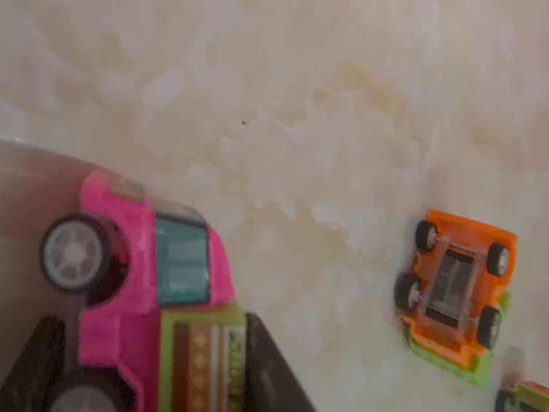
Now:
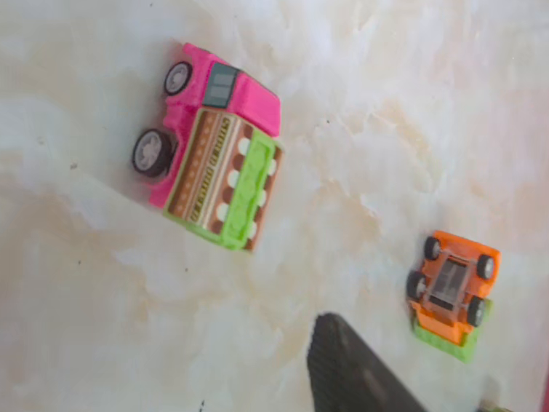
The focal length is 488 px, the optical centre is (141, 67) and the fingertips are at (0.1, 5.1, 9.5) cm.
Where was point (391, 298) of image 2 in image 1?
[374, 320]
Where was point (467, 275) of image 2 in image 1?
[475, 274]
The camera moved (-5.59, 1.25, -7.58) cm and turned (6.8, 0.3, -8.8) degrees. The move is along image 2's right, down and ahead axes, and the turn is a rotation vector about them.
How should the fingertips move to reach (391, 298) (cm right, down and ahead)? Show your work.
In image 1: (374, 320)
Lens distortion: small
Corrected for the turn = (374, 320) rotated by (-6.8, -0.3, 8.8) degrees = (340, 434)
Disparity in y = 434 − 298 = 136 px
Pixels from centre = 434 − 67 = 367 px
Depth = (focal length × move down − pixels from centre × move ahead) ÷ disparity = (488 × 1.25 − 367 × (-7.58)) ÷ 136 = (610 − (-2781.86)) ÷ 136 = 3391.86 ÷ 136 = 24.9 cm
Right of the camera ≈ 12.7 cm
Down from the camera ≈ 11.0 cm
Offset = (right, down, depth) − fingertips = (12.7, 11.0, 24.9) − (0.1, 5.1, 9.5) = (12.6, 5.9, 15.4) cm
Between the fingers? no
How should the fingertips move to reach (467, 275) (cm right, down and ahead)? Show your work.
In image 1: (475, 274)
Lens distortion: small
Corrected for the turn = (475, 274) rotated by (-6.8, -0.3, 8.8) degrees = (451, 398)
Disparity in y = 398 − 275 = 123 px
Pixels from centre = 398 − 67 = 331 px
Depth = (focal length × move down − pixels from centre × move ahead) ÷ disparity = (488 × 1.25 − 331 × (-7.58)) ÷ 123 = (610 − (-2508.98)) ÷ 123 = 3118.98 ÷ 123 = 25.4 cm
Right of the camera ≈ 17.0 cm
Down from the camera ≈ 10.1 cm
Offset = (right, down, depth) − fingertips = (17.0, 10.1, 25.4) − (0.1, 5.1, 9.5) = (16.9, 5.0, 15.9) cm
Between the fingers? no
